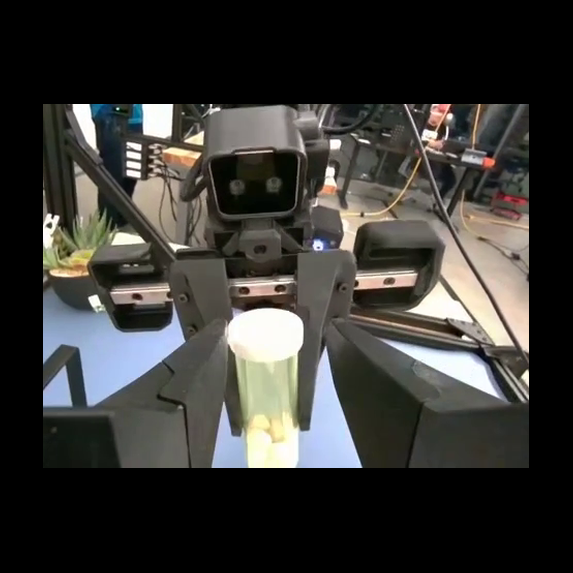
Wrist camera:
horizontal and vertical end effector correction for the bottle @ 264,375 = Left: 0.3 inches, down: 0.5 inches
